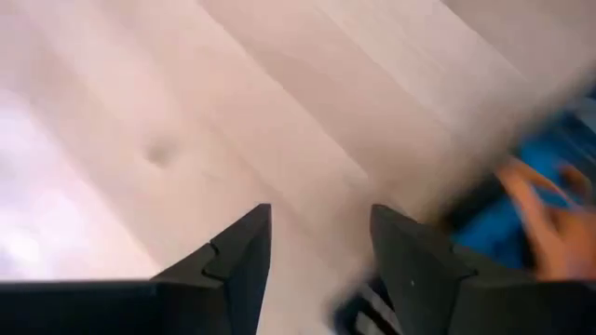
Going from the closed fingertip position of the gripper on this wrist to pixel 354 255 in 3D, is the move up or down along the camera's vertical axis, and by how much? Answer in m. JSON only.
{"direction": "down", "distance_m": 0.032}

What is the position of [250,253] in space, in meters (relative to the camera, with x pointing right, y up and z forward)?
(-0.011, -0.020, 0.070)

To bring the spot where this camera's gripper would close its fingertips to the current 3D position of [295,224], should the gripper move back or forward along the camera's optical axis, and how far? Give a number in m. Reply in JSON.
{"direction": "forward", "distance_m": 0.070}

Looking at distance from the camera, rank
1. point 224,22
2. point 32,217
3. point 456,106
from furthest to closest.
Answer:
point 32,217, point 224,22, point 456,106

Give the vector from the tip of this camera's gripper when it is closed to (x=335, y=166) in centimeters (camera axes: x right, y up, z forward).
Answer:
(1.2, 1.9, 6.4)

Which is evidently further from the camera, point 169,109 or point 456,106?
point 169,109

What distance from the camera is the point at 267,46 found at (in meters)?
0.180

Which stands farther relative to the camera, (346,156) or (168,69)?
(168,69)

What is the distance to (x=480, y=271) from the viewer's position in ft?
0.205

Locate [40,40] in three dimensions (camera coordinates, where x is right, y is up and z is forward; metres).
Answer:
(-0.181, 0.089, 0.212)

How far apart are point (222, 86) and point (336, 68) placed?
0.070m

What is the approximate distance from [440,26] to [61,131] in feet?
0.828

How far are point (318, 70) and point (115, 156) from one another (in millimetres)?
146

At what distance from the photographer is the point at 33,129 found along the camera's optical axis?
0.216 m

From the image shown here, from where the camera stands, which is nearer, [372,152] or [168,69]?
[372,152]

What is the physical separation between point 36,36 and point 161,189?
0.145 m

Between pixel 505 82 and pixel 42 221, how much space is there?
0.310 metres

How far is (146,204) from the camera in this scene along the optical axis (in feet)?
0.652

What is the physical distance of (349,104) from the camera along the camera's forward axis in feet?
0.561

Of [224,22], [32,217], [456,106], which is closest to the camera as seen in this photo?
[456,106]

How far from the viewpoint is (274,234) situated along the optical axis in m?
0.182

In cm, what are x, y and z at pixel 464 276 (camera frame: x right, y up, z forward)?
(3.4, -2.2, 6.0)

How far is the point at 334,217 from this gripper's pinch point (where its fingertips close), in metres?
0.067

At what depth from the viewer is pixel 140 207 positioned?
20.0cm

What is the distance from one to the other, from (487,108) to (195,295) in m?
0.169

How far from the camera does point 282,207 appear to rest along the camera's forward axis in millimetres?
180

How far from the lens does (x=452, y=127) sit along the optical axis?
0.161 metres
